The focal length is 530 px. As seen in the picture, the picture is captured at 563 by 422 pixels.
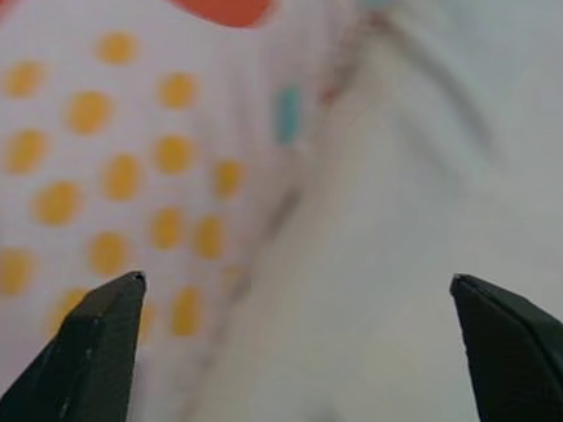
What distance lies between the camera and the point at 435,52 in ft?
1.440

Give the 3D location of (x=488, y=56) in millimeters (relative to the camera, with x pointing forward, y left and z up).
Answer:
(431, -163, 122)

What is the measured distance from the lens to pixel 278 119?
0.236 meters

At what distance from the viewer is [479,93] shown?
1.273 ft

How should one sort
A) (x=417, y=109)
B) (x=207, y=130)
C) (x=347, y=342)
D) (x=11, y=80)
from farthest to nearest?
(x=417, y=109)
(x=347, y=342)
(x=207, y=130)
(x=11, y=80)

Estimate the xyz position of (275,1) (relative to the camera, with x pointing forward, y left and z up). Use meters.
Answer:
(0.233, 0.003, 0.091)

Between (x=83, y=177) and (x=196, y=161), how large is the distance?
4.1 centimetres

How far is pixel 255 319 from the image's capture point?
24.4 centimetres

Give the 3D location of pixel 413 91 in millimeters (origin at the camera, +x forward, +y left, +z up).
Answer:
(394, -96, 87)

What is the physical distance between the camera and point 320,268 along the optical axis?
10.50 inches

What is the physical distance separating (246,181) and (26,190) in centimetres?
8.6

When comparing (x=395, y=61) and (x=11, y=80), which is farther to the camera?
(x=395, y=61)

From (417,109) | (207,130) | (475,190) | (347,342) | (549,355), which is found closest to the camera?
(549,355)

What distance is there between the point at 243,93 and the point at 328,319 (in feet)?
0.352

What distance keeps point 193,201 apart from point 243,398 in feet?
0.282

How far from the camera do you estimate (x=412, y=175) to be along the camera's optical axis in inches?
12.65

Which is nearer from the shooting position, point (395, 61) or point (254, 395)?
point (254, 395)

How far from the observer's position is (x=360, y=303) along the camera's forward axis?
0.813 ft

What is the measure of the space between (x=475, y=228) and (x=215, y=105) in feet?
0.529

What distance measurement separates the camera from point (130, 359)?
0.308 feet

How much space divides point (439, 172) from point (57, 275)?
0.781 feet

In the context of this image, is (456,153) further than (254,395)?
Yes

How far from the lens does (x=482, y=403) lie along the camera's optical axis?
98mm
